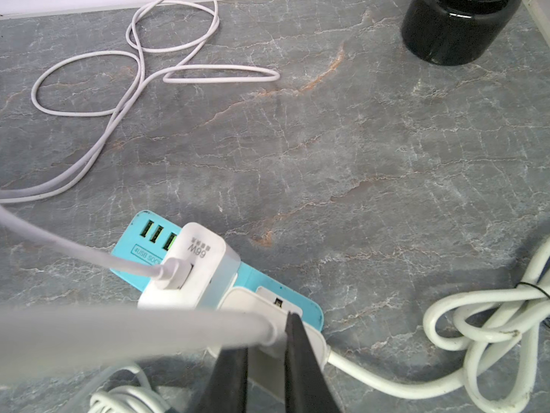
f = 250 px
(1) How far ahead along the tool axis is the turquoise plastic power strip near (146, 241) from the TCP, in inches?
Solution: That'd be 3.5 in.
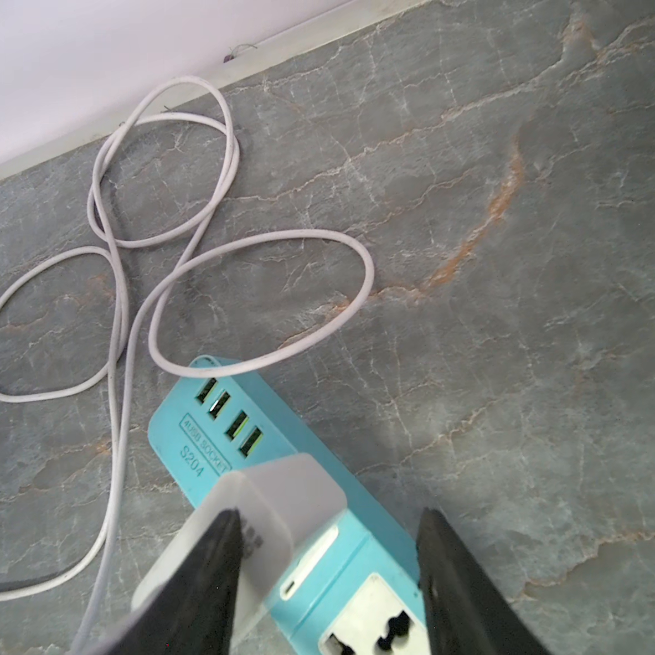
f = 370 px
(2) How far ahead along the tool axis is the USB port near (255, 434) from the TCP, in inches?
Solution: That'd be 1.8 in.
